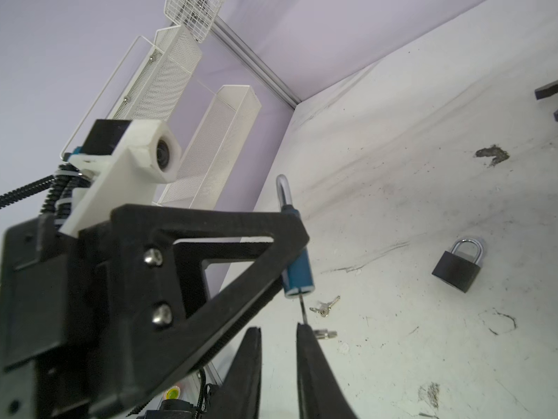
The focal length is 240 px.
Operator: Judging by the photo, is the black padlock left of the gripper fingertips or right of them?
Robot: Right.
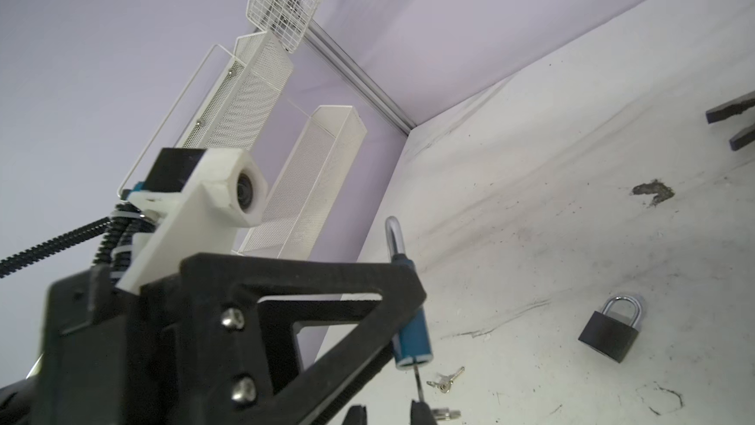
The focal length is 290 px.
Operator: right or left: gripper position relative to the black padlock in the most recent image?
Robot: Left.
